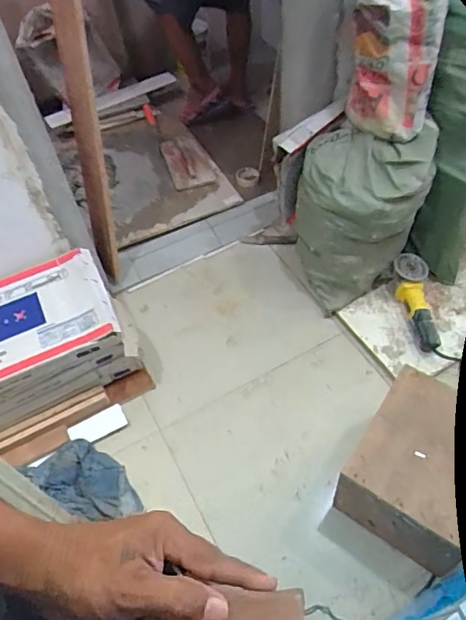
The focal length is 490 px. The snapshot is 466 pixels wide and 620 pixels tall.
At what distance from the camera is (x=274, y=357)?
1407 millimetres

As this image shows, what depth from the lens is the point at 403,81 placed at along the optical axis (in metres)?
1.18

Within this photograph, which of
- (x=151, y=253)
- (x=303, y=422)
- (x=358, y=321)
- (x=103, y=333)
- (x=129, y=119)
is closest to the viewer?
(x=103, y=333)

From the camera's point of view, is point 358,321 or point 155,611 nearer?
point 155,611

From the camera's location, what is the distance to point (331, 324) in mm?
1434

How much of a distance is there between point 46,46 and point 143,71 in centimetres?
53.6

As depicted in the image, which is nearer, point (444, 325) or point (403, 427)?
point (403, 427)

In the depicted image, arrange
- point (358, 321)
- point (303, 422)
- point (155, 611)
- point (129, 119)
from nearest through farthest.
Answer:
point (155, 611)
point (303, 422)
point (358, 321)
point (129, 119)

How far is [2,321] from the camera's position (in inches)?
49.05

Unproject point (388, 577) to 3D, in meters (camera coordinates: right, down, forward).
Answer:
(0.330, 0.568, 1.038)

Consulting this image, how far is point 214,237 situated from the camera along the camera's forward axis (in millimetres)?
1704

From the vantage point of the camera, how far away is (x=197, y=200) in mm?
1798

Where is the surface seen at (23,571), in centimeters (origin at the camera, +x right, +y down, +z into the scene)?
(-13.2, 16.5, 30.8)

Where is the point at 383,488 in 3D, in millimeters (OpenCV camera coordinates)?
(294, 349, 955)

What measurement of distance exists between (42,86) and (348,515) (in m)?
1.98

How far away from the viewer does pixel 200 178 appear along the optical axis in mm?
1823

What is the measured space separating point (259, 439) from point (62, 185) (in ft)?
2.69

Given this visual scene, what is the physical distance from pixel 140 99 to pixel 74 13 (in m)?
1.16

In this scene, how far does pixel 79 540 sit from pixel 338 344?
3.772 ft

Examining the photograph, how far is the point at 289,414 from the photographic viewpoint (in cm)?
132.6

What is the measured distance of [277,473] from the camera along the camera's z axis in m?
1.23

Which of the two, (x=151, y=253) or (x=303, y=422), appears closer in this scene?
(x=303, y=422)

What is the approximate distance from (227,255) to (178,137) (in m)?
0.59
